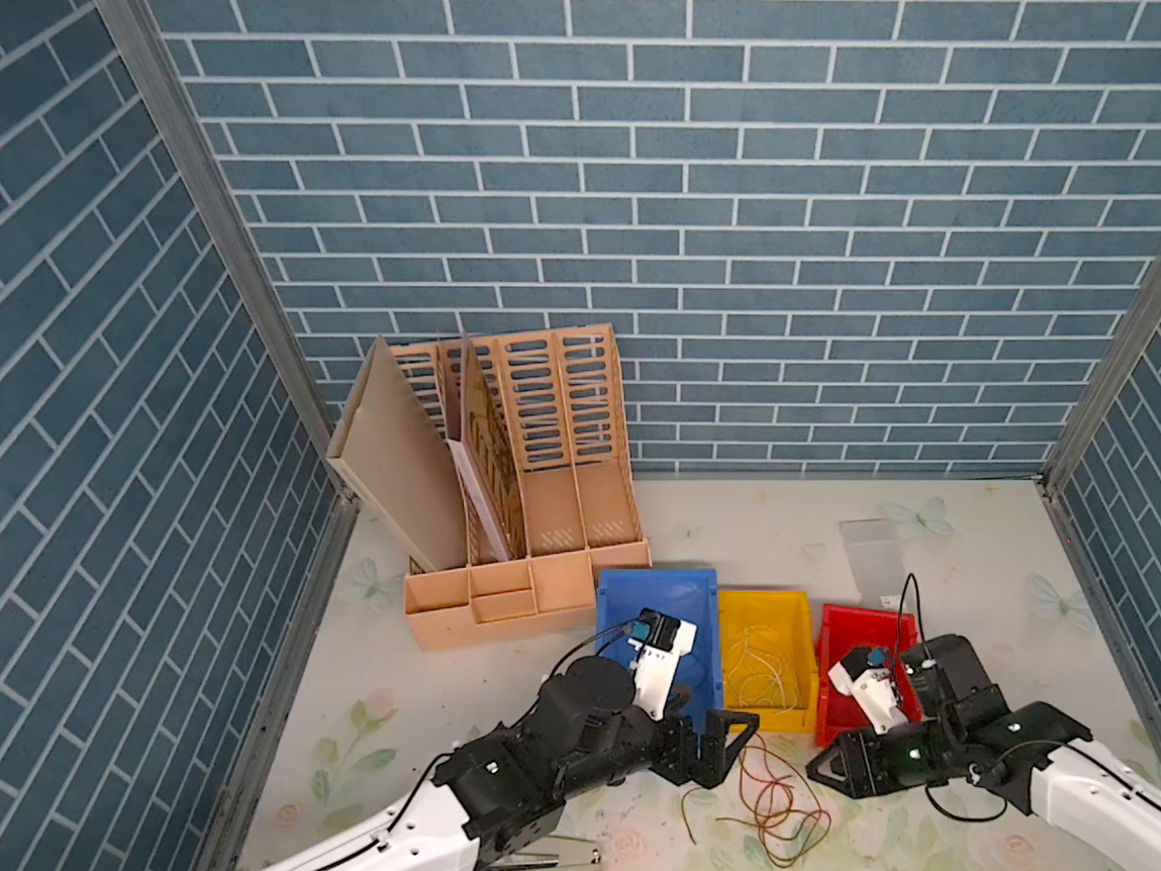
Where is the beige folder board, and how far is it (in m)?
(387, 437), 0.990 m
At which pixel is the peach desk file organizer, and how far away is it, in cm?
(555, 405), 111.6 cm
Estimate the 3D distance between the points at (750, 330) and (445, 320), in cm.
43.1
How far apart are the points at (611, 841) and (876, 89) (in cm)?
89.8
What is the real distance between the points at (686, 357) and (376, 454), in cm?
45.5
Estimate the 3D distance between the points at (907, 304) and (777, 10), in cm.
40.5
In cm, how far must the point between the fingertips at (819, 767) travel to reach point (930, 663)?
21.2
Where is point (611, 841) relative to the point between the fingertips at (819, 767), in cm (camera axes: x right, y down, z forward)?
-23.2, 9.8, 4.3
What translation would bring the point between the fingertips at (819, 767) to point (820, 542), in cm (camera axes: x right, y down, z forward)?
6.7, -24.8, 33.4
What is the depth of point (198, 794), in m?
0.89
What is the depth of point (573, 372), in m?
1.10
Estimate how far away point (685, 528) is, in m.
1.17
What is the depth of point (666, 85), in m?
0.81
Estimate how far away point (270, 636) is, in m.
1.04
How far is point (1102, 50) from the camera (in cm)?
79.6
